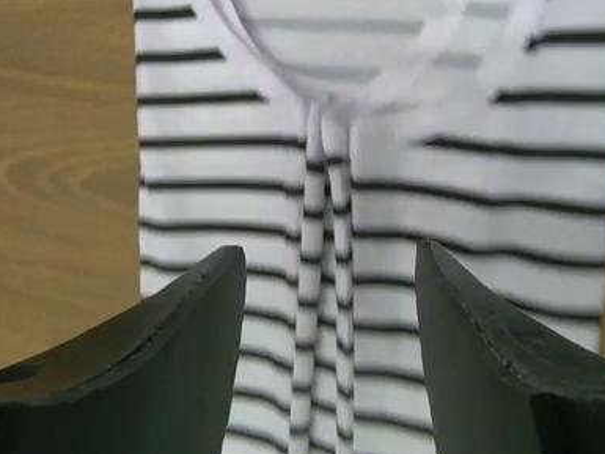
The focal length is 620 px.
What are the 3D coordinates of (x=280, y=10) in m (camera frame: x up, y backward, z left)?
(0.086, -0.241, 0.009)

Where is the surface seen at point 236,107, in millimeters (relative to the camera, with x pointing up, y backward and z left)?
(49, -254, 27)

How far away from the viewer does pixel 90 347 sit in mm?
89

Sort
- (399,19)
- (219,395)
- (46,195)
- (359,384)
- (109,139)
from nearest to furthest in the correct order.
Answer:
1. (219,395)
2. (399,19)
3. (359,384)
4. (109,139)
5. (46,195)

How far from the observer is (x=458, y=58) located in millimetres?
210

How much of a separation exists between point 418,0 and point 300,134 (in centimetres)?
6.7

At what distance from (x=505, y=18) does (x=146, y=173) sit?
0.167m

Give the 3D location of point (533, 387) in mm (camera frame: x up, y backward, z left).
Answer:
(-17, -65, -24)

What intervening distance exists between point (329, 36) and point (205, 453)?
0.544 ft

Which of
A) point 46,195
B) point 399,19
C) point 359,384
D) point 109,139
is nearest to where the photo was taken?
point 399,19

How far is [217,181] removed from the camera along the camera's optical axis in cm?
26.5

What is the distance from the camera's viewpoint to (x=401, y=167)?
0.744 feet

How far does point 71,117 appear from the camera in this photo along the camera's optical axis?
311mm

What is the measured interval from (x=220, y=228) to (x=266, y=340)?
0.165ft

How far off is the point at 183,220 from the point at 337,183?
7.7cm

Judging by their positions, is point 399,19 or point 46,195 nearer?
point 399,19

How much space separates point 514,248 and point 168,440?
0.153 meters

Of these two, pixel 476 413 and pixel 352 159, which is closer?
pixel 476 413

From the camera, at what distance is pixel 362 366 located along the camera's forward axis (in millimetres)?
248

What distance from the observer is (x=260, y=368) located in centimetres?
26.9

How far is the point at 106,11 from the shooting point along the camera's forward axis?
0.289 m

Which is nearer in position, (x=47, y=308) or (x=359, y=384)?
(x=359, y=384)

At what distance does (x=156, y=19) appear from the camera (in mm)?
267
